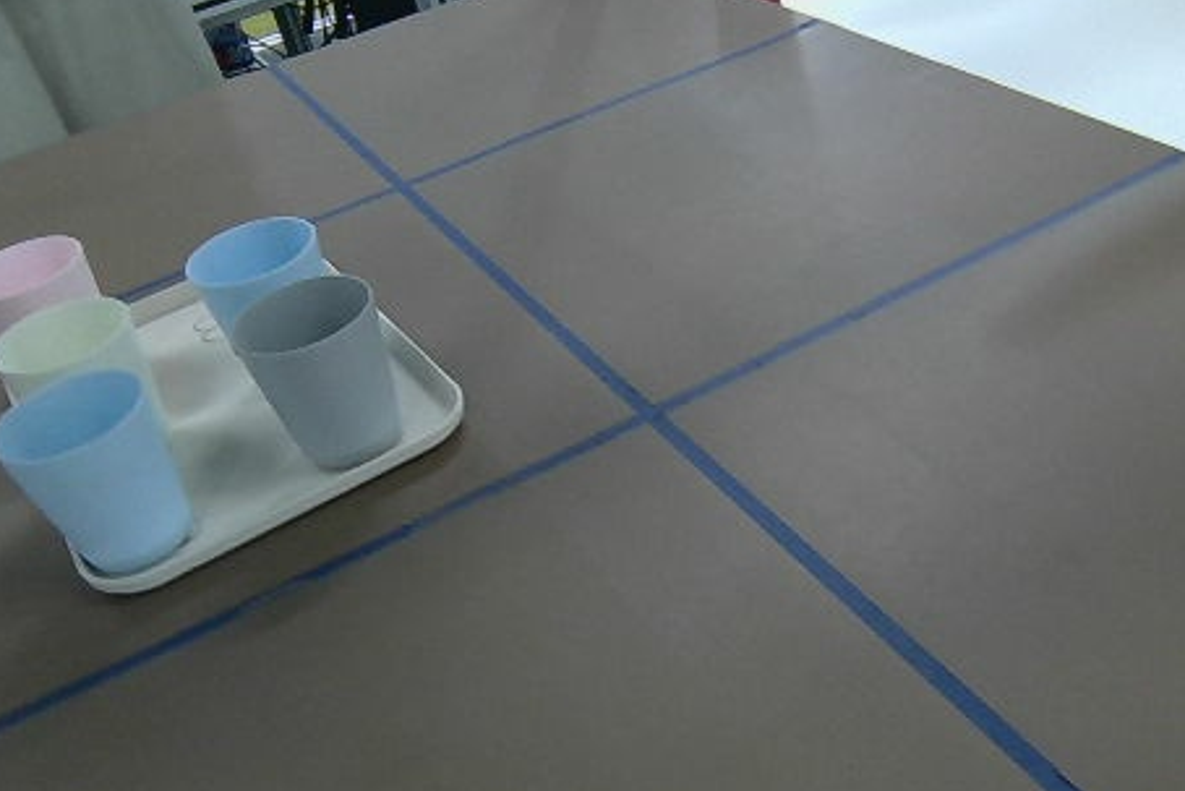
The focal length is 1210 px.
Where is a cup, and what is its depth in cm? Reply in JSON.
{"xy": [314, 340], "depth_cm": 65.9}
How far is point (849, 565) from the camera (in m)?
0.538
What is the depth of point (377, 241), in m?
0.871
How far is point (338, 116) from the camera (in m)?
1.076
